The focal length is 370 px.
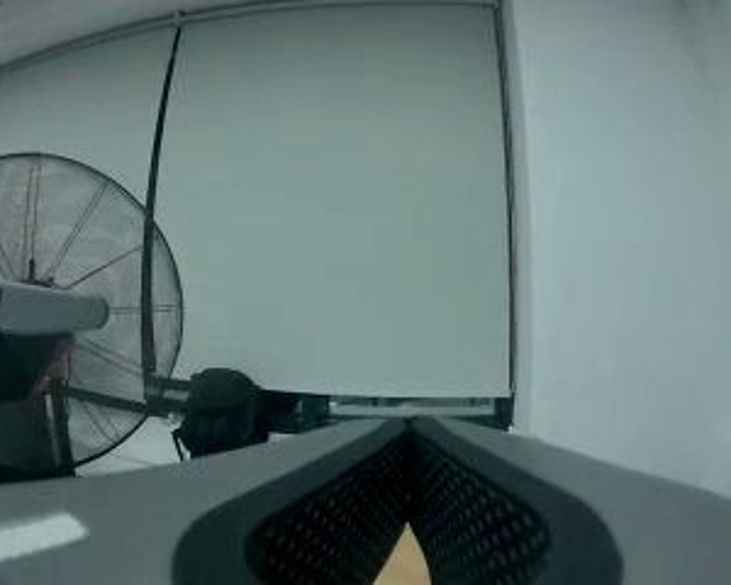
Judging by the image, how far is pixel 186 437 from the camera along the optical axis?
1.448 m

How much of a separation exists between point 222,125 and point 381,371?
1353 mm

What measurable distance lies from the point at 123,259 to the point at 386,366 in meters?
1.067

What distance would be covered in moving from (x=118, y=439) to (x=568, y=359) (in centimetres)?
144.3

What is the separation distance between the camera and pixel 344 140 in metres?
1.529

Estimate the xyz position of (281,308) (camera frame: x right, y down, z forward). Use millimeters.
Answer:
(-366, 72, 1606)

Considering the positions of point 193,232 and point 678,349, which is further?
point 193,232

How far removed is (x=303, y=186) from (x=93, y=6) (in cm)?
165.9

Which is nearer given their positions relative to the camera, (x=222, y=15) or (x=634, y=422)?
(x=634, y=422)

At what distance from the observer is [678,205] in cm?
116.5

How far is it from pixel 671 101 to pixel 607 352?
1136 mm

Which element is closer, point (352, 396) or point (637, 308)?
point (637, 308)

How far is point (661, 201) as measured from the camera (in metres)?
1.176

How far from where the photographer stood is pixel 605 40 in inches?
45.87

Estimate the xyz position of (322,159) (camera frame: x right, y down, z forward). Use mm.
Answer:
(-195, -580, 1546)

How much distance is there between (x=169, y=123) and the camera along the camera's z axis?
1.642 meters

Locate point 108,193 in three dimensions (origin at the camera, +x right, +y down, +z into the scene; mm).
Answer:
(-639, -222, 798)

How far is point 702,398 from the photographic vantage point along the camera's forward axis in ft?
3.891

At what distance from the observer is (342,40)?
1.505 meters

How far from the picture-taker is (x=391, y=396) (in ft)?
5.138

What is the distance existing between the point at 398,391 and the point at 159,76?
78.03 inches
